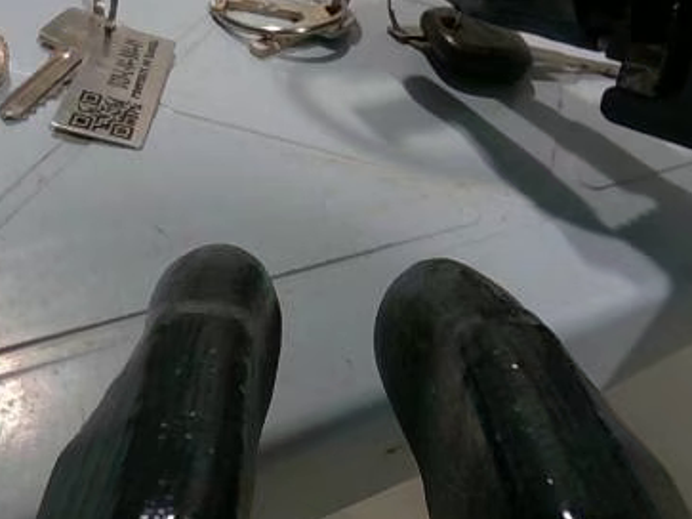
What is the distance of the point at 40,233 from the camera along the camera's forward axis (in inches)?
5.48

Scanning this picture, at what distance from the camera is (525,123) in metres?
0.223

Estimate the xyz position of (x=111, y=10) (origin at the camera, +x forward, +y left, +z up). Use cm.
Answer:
(20.3, 6.3, 6.7)

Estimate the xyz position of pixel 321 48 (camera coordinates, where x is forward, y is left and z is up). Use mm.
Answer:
(222, 7, 61)

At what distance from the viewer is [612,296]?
17.4 centimetres

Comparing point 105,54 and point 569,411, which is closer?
point 569,411

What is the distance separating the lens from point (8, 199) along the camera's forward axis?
0.143 m

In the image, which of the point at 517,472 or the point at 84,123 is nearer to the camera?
the point at 517,472

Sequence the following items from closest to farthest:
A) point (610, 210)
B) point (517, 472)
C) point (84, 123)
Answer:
point (517, 472)
point (84, 123)
point (610, 210)

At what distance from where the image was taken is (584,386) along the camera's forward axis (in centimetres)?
7.3

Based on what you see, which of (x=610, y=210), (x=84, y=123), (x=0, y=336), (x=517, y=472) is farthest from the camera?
(x=610, y=210)

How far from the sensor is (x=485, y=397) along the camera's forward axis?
0.071m

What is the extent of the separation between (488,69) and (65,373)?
0.529ft

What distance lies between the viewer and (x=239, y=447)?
6.6 cm

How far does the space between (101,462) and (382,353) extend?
5.2 cm

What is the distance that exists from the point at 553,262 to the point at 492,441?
0.116m

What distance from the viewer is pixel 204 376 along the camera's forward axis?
6.9cm

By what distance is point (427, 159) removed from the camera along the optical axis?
0.640ft

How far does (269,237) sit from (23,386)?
0.191 ft

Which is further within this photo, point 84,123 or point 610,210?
point 610,210

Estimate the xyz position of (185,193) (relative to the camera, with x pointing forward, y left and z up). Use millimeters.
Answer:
(159, 33, 14)

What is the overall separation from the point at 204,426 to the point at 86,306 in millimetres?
74

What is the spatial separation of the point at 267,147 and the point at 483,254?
0.054 metres
